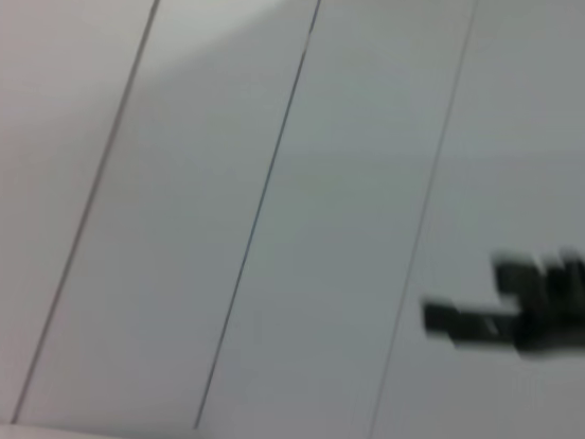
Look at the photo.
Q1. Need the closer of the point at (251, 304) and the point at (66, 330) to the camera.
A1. the point at (66, 330)

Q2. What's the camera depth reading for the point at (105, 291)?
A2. 1051 mm

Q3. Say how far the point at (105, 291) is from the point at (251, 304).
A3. 272 mm

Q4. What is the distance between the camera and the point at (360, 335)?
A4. 1032 mm

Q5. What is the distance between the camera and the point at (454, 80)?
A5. 1093 mm

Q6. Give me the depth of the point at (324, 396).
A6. 1037 mm

